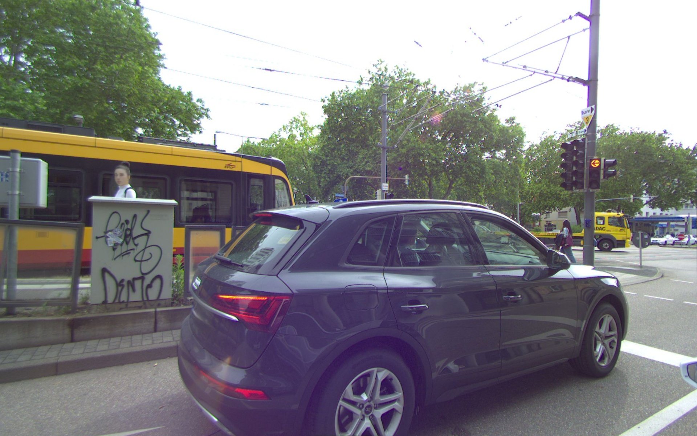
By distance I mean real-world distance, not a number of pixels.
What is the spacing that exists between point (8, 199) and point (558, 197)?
80.9 meters

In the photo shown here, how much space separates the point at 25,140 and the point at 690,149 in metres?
85.3

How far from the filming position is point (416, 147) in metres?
35.3

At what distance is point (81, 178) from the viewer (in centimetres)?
852

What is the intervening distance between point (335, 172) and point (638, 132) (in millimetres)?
50480

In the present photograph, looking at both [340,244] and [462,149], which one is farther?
[462,149]

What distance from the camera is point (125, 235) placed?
4.04 m

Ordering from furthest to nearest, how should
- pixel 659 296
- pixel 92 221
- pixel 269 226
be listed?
pixel 659 296, pixel 92 221, pixel 269 226

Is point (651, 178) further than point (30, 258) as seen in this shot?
Yes

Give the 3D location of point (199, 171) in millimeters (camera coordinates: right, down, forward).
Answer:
(-4211, -1313, 9893)

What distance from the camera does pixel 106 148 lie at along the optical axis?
8.80m

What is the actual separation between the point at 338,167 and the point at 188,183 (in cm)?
3334

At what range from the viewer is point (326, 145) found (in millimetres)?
45838

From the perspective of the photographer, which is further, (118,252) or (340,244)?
(118,252)

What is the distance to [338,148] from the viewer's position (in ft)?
151

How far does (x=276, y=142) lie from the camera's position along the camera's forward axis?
62.0 metres

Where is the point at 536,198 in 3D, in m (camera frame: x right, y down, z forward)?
(38.56, -4.47, 74.58)

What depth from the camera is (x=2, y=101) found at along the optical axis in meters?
19.3

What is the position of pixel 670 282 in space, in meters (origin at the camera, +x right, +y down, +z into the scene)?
(8.37, 1.55, 9.37)

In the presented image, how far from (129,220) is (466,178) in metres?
42.4

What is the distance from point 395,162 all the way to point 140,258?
34467mm

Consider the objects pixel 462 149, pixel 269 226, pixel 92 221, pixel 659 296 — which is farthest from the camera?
pixel 462 149

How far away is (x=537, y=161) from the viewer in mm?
73691
